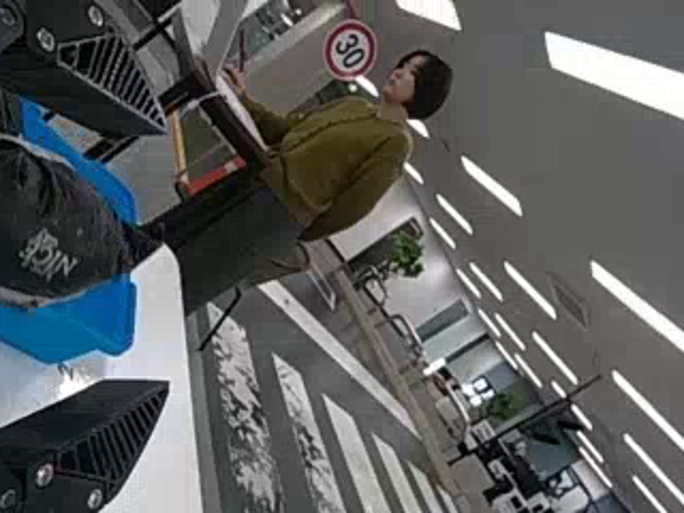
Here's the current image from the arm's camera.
the point at (73, 362) range from camera: 0.47 m.
closer to camera (the point at (296, 387) vs the point at (304, 125)): The point at (304, 125).
the point at (244, 394) z distance from camera: 2.56 m.
sensor-to-point at (313, 383) distance: 3.77 m.
depth to the point at (439, 488): 5.64 m.
measured depth of the point at (469, 313): 7.86 m.
